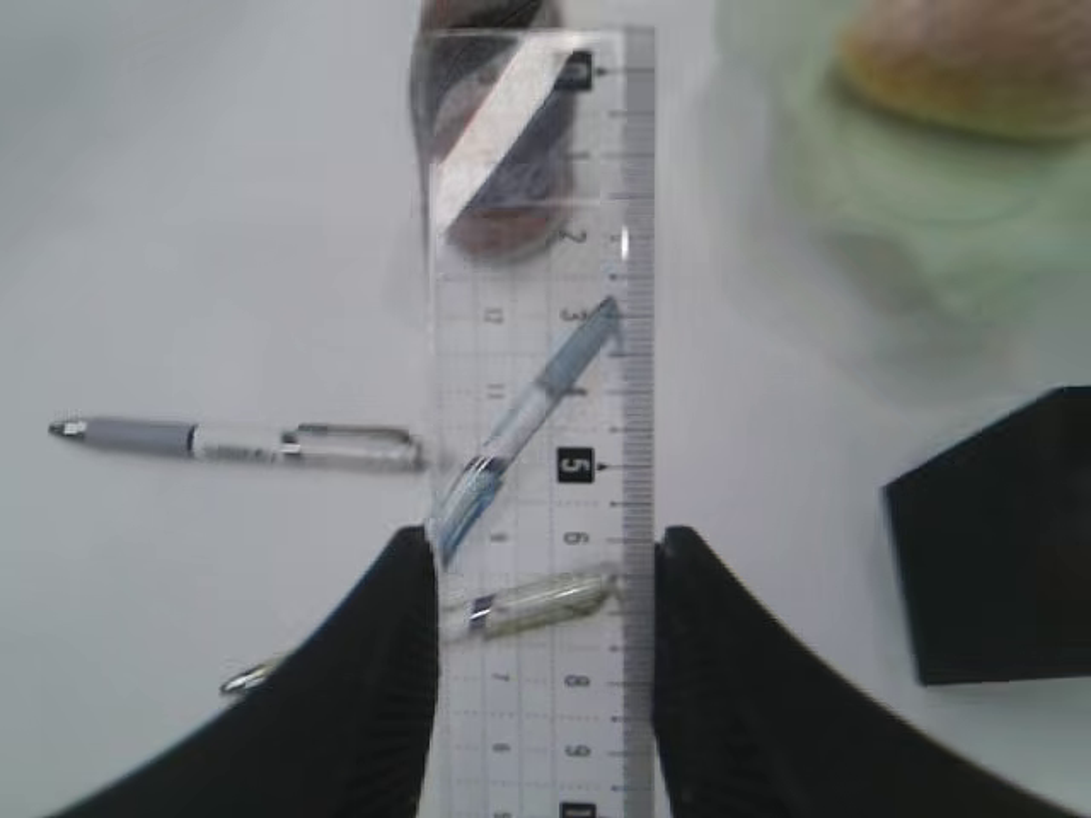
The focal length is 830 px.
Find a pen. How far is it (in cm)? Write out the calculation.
Position in the image: (369, 447)
Edge pixels: (49, 431), (421, 450)
Apparent size = √((421 − 49)² + (450 − 431)²) = 372 px
Real size ≈ 14.7 cm
Depth = focal length × real size ÷ apparent size = 830 × 14.7 ÷ 372 = 32.8 cm
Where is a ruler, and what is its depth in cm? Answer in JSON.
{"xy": [542, 725], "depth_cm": 11.8}
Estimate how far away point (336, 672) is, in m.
0.081
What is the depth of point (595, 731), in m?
0.118
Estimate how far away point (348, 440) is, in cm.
33.3
